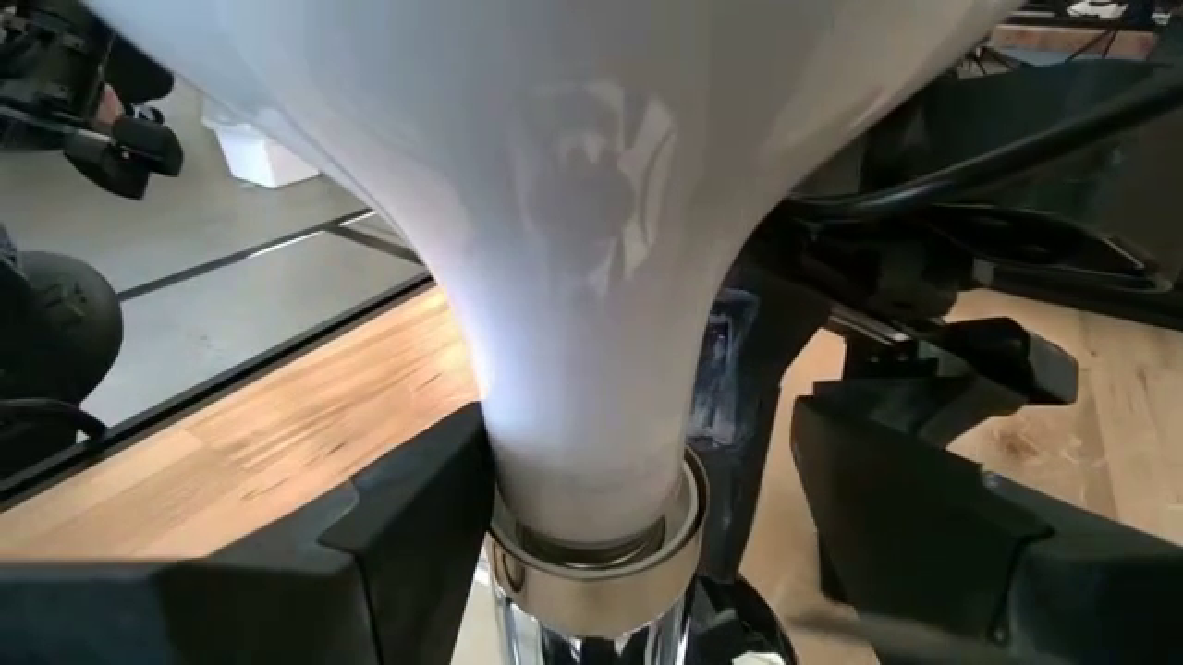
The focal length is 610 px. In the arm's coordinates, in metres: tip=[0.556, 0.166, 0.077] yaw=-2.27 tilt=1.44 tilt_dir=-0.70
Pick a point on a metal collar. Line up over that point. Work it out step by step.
Metal collar: at (596, 595)
Spot straight below the gripper: below the image
Gap right in the image: about -0.010 m
Gap up in the image: about -0.024 m, ignoring height (the point only appears above the landing spot because of the viewpoint)
Image right, in the arm's axes = (cos(yaw), sin(yaw)) = (cos(-2.27), sin(-2.27)) = (-0.644, -0.765)
Image up, in the arm's axes = (-sin(yaw), cos(yaw)) = (0.765, -0.644)
Move = gap right * image right + gap up * image up = -0.010 * (-0.644, -0.765) + (-0.024) * (0.765, -0.644) = (-0.012, 0.023) m
New position = tip + move = (0.556, 0.166) + (-0.012, 0.023) = (0.544, 0.189) m
Distance to move = sqrt((-0.012)^2 + 0.023^2) = 0.026 m
Already lined up (within 0.02 m)? 0.026 >= 0.02, so no
